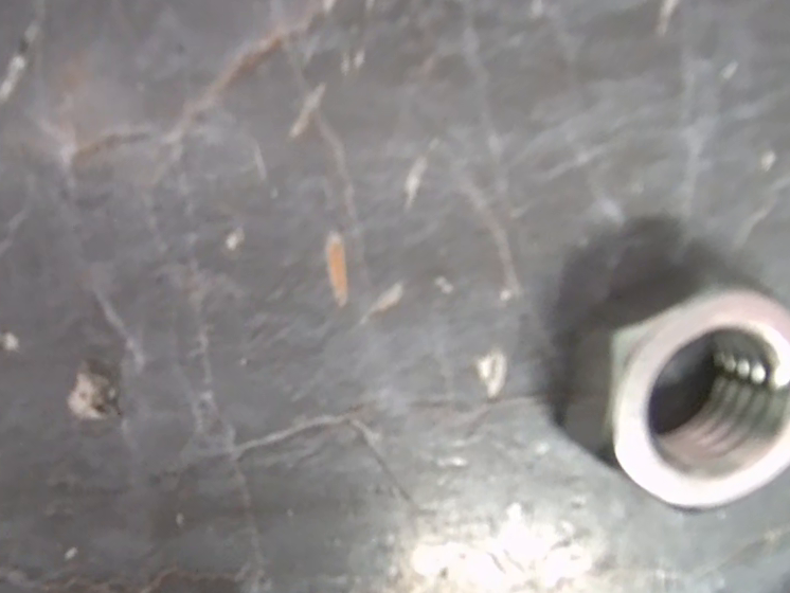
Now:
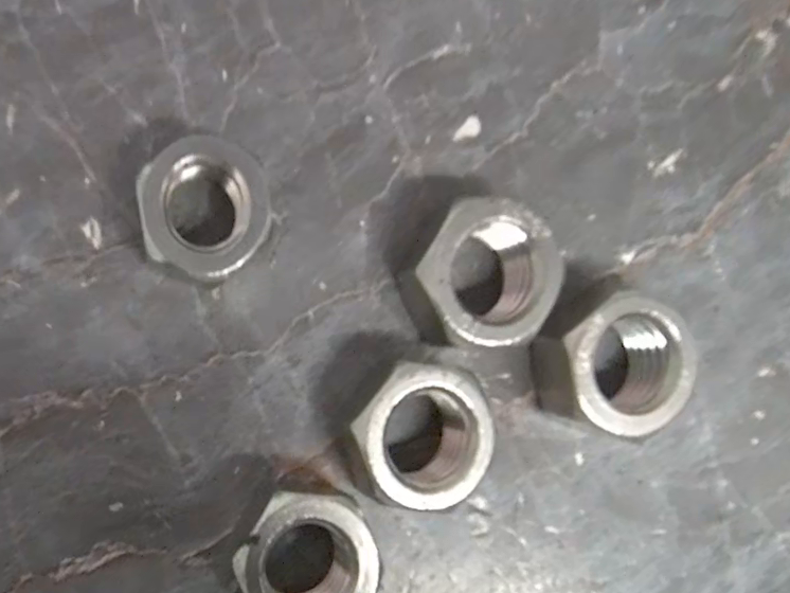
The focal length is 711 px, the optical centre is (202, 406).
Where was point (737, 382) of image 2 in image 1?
out of view
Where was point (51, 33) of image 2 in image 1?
[514, 47]
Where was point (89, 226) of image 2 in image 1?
[490, 362]
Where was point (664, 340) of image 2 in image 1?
out of view
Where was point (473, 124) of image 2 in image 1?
out of view
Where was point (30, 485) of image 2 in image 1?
out of view
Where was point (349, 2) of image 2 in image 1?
out of view
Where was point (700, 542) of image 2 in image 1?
out of view
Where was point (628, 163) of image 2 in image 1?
out of view
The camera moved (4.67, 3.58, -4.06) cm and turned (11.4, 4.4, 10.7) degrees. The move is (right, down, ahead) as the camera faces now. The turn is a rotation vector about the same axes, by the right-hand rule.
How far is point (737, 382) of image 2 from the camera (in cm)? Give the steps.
Same point in image 1: out of view, so can't triangulate
Depth by eye ≈ 14.0 cm
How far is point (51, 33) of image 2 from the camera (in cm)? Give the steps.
Same point in image 1: (514, 47)
Lens distortion: small, but non-square pixels can throw off triangulation
Depth by eye ≈ 12.2 cm
